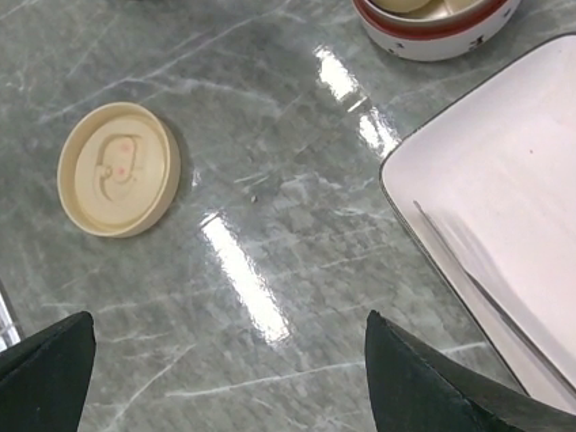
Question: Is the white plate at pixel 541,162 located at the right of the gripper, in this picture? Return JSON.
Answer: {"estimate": true}

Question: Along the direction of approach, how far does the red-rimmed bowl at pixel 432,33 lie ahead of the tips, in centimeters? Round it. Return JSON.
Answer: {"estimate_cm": 25}

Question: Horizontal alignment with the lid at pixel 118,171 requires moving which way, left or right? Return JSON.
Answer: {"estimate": "left"}

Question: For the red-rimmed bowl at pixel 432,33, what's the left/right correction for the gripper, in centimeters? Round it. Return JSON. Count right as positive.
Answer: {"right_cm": 12}

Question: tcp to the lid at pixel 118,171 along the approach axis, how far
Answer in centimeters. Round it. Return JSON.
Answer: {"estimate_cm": 28}

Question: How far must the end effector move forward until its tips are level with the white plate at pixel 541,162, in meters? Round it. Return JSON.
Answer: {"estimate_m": 0.19}

